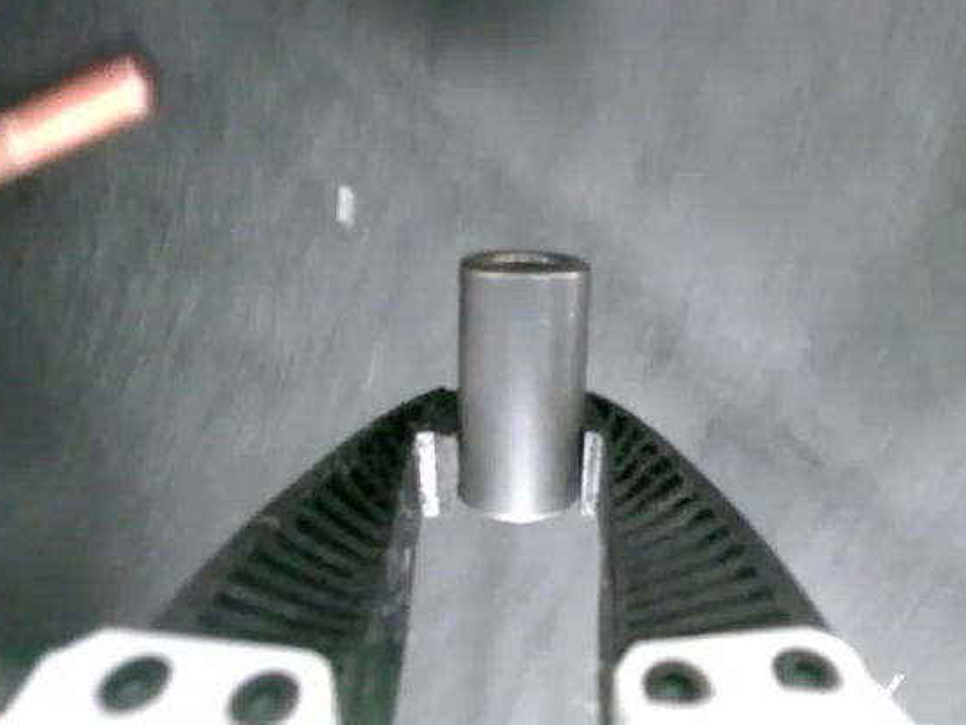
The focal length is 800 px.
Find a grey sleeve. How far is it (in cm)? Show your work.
Location: (523, 347)
Edge pixels: (521, 521), (525, 252)
Size in pixels = sqrt((525 - 521)^2 + (521 - 252)^2) = 269 px
Real size ≈ 4.2 cm
Distance from the camera = focal length * real size / size in pixels = 800 * 4.2 / 269 = 12.5 cm
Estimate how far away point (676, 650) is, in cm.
7.8
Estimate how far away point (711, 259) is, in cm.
23.2
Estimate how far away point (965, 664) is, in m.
0.276
